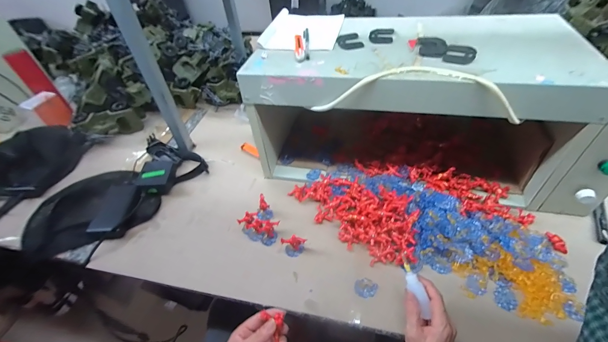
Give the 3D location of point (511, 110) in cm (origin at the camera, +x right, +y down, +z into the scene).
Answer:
(32.0, -9.3, 43.5)

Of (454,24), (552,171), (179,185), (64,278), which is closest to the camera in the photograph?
(552,171)

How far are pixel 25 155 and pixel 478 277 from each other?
3.513 ft

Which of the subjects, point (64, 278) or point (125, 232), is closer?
point (125, 232)

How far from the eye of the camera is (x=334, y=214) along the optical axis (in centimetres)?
60.4

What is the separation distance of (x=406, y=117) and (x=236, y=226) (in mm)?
503

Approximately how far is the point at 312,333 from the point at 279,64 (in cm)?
88.5

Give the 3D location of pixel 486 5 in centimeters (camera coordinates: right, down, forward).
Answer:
(119.3, -107.7, 184.0)

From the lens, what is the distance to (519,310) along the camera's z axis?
17.69 inches

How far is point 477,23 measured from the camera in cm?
57.8

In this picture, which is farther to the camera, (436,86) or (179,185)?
(179,185)

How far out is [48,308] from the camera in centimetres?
104.6

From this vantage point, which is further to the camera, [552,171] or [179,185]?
[179,185]

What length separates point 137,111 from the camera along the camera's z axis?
2.783 feet

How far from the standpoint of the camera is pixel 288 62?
0.530m

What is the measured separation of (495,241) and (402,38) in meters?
0.423

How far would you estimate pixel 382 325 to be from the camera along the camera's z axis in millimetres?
456

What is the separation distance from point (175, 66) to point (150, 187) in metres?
0.464

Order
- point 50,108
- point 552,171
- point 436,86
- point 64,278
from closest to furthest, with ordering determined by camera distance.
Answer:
point 436,86, point 552,171, point 50,108, point 64,278

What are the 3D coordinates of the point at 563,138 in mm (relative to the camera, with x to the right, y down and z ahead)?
(448, -56, 488)

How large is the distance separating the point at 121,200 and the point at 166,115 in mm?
240

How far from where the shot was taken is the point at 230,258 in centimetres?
58.8

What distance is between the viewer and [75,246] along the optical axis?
0.597 meters
